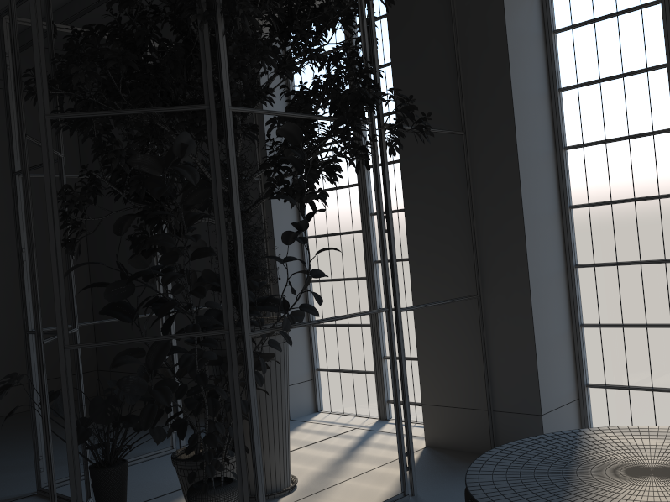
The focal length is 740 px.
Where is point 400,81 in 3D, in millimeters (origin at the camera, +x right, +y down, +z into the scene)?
(486, -1264, 5544)

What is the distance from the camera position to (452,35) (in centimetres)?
520

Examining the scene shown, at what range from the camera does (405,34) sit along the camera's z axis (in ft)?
18.0

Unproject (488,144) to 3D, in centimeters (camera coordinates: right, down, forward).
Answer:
(104, -72, 505)

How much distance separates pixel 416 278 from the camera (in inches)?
218

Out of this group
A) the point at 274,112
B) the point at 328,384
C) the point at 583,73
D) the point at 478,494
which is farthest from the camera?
the point at 328,384

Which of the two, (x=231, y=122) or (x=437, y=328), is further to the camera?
(x=437, y=328)

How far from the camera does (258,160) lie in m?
6.98

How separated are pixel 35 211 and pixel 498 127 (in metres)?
6.12

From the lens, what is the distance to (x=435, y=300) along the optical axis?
5435mm

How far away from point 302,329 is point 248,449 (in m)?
2.49

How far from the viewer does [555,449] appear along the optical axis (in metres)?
3.87

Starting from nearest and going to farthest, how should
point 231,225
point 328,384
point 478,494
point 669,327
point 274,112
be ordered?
point 478,494
point 231,225
point 274,112
point 669,327
point 328,384

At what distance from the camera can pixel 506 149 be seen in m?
4.95

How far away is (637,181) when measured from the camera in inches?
194

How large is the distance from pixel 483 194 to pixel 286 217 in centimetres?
245

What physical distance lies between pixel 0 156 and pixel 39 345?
5.53 m

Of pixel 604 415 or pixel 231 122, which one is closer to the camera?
pixel 231 122

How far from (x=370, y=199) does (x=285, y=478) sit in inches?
106

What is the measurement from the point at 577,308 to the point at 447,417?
1.22 m

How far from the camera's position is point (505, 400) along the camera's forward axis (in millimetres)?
5079

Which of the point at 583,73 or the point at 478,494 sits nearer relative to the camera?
the point at 478,494

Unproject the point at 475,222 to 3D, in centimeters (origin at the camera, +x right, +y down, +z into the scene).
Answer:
(98, -20, 515)
